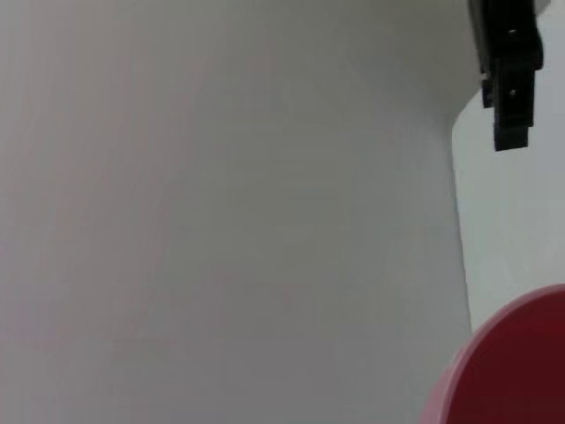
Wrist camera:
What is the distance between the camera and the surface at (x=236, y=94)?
60.5 centimeters
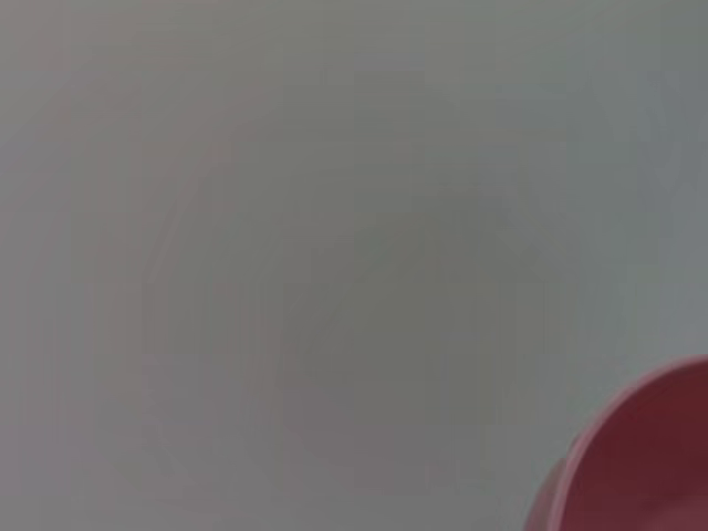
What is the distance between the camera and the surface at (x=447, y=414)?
39.2 centimeters
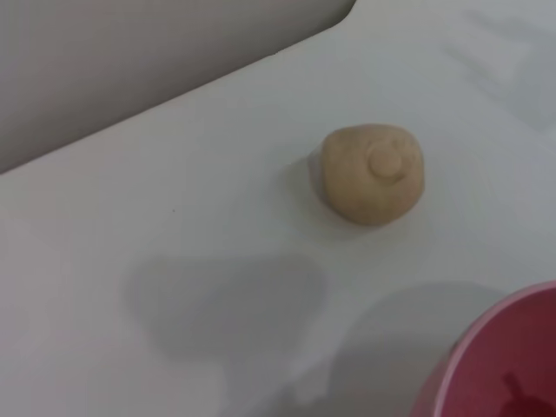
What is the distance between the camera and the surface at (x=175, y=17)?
32.9 centimeters
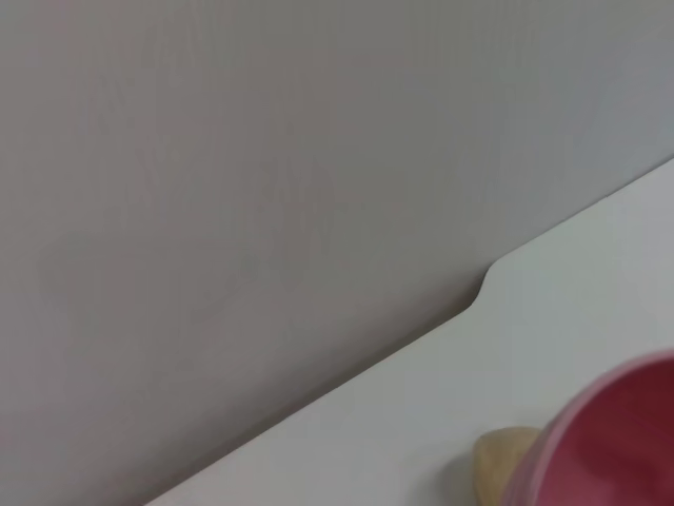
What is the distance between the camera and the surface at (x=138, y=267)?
30.6 centimeters
